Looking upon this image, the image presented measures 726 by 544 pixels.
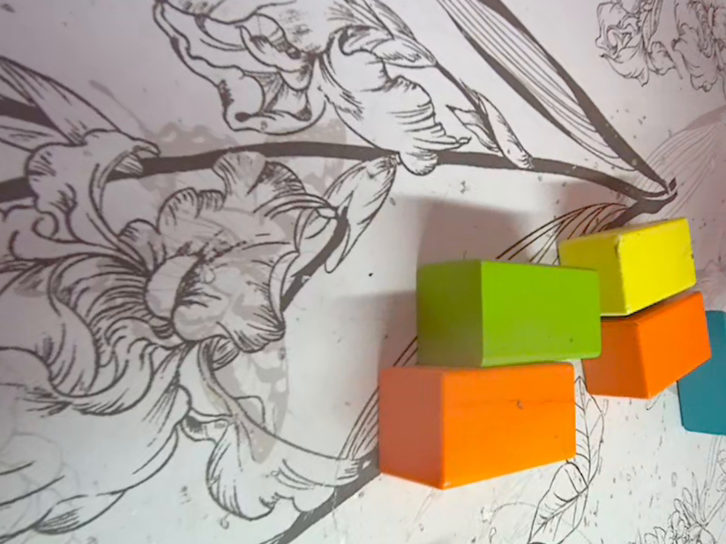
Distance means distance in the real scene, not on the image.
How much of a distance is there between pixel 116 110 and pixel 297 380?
2.98 inches

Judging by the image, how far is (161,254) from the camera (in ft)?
0.503

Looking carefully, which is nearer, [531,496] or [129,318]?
[129,318]

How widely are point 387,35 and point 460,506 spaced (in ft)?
0.487

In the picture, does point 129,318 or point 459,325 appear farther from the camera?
point 459,325

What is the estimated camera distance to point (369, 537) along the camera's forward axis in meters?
0.178

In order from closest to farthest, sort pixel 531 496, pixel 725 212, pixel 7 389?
pixel 7 389, pixel 531 496, pixel 725 212

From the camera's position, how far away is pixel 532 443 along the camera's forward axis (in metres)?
0.177

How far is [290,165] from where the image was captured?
0.567 feet

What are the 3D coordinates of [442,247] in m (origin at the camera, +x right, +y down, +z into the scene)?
(0.028, -0.008, 0.202)

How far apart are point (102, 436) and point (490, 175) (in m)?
0.144

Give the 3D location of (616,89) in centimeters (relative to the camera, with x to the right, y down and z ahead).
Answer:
(12.3, -8.3, 27.0)

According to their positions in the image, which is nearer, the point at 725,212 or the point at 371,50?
the point at 371,50

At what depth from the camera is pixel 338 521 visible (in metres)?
0.173

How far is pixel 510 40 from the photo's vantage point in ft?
0.751

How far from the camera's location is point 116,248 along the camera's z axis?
5.83 inches

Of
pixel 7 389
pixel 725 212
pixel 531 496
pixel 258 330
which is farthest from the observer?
pixel 725 212

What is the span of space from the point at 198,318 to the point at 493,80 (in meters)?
0.136

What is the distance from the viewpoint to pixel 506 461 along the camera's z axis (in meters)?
0.171

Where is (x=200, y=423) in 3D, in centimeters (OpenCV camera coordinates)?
(-3.8, 3.5, 15.5)

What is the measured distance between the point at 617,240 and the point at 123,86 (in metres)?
0.165

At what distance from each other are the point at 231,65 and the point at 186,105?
0.054 ft

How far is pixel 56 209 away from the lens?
142 mm
